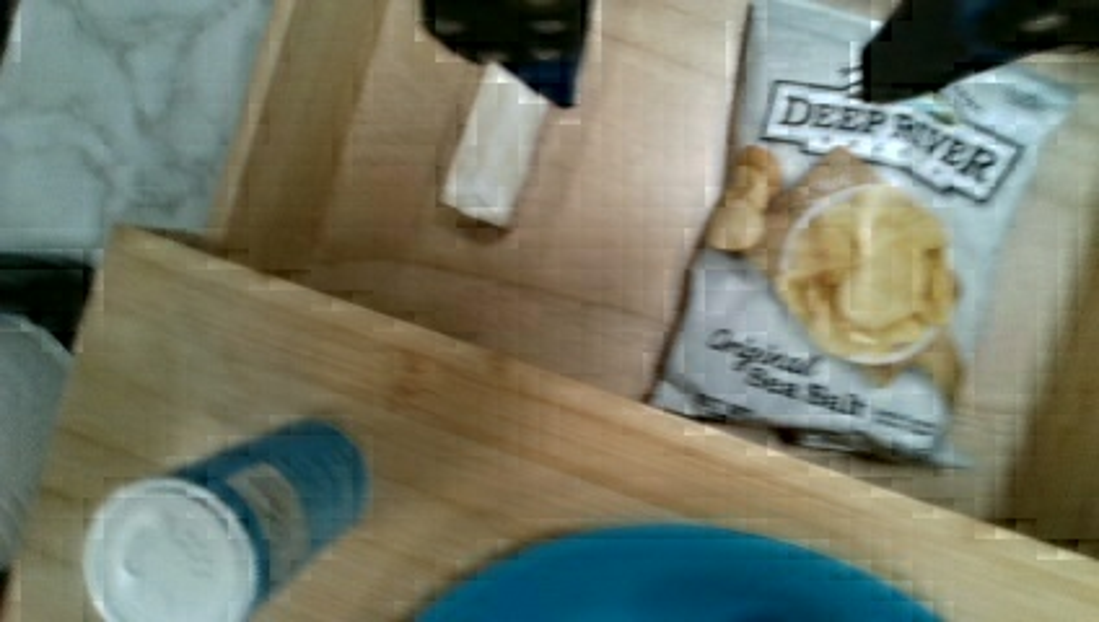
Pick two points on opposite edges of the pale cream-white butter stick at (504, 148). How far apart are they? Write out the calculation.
Physical size ≈ 3.1 cm
Edge pixels: (465, 134), (533, 159)
Size in the image = √((533 - 465)² + (159 - 134)²) = 72 px
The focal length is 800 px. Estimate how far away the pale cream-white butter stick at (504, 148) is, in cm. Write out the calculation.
Distance from the camera = focal length × physical size / size in the image = 800 × 3.1 / 72 = 34.4 cm
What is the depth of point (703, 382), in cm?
33.7
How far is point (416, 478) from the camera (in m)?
0.274
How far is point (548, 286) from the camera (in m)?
0.371
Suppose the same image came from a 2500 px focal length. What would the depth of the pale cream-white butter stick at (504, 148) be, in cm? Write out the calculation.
Distance from the camera = focal length × physical size / size in the image = 2500 × 3.1 / 72 = 107.6 cm
